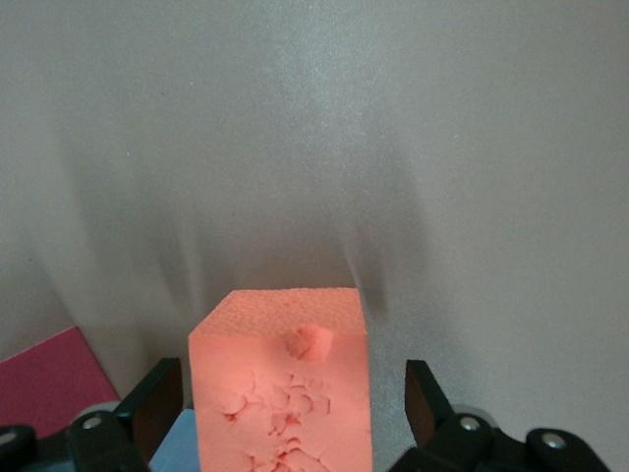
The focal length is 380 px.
Which one is more distant from the lens: the light blue block at column 177, row 442 or the orange block at column 280, row 383?
the light blue block
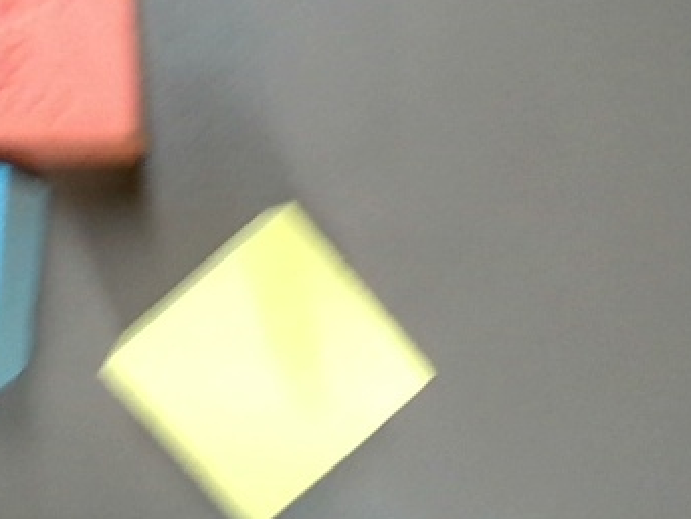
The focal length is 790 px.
Which one is more distant from the lens: the orange block at column 7, row 23 or the spot at pixel column 558, row 419?
the spot at pixel column 558, row 419
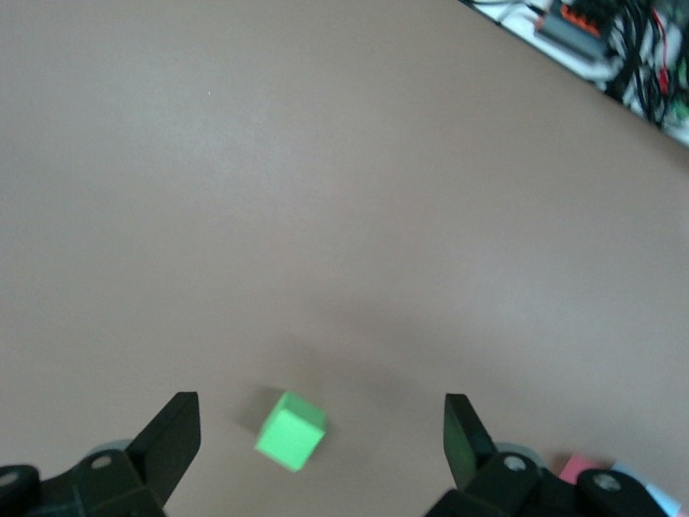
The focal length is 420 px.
Which one is more distant from the lens: the spot at pixel column 319, row 284 or the spot at pixel column 128, row 453?
the spot at pixel column 319, row 284
